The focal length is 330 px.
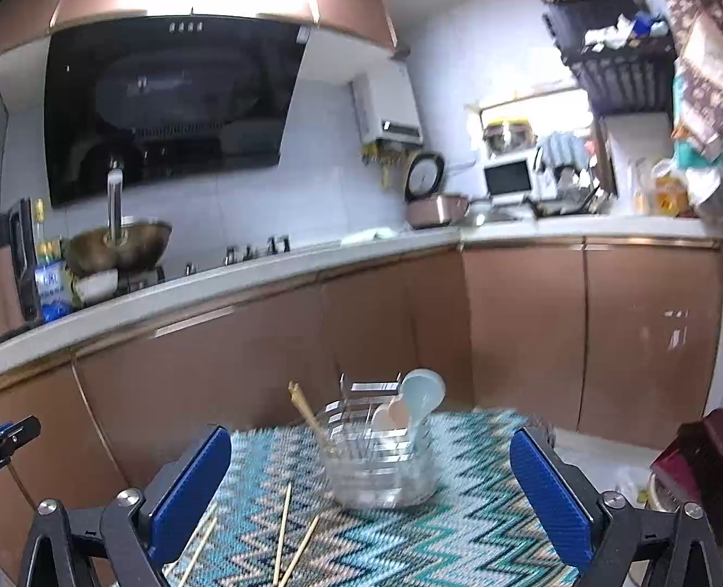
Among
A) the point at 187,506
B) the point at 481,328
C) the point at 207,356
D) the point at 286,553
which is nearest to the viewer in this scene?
the point at 187,506

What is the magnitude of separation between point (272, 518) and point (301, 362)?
1.317ft

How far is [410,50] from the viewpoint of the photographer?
5.419 ft

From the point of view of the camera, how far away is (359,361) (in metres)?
0.857

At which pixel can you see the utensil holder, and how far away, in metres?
(379,466), 0.357 metres

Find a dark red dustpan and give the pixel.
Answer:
(713, 466)

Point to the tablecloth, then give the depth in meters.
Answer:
(444, 584), 0.235 meters

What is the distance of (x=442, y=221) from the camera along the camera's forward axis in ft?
4.974

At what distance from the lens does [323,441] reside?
0.367 meters

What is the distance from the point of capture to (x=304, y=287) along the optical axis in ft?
2.460

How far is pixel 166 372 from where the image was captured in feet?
1.793

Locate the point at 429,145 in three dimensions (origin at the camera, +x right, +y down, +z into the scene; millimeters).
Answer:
(376, -857, 1748)

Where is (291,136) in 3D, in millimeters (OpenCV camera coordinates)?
(-310, -707, 1345)

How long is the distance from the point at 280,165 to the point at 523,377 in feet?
4.183

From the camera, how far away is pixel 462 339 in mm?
1170

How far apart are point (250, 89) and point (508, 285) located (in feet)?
3.608

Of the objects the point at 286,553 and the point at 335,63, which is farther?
the point at 335,63

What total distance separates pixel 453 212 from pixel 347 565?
1.476 meters

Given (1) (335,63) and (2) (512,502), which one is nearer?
(2) (512,502)

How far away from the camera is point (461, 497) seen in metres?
0.363
